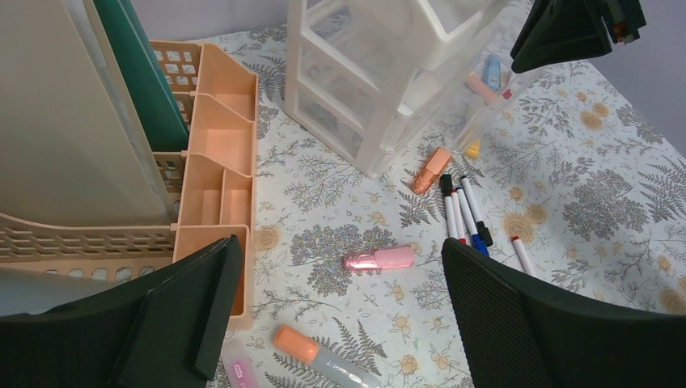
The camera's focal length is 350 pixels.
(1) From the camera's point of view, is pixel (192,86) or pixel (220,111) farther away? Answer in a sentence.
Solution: I think pixel (192,86).
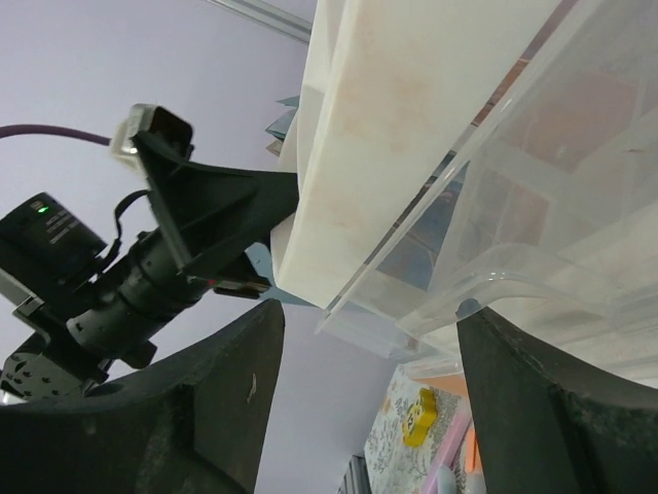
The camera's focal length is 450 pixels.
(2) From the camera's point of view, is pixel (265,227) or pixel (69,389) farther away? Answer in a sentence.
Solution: I think pixel (69,389).
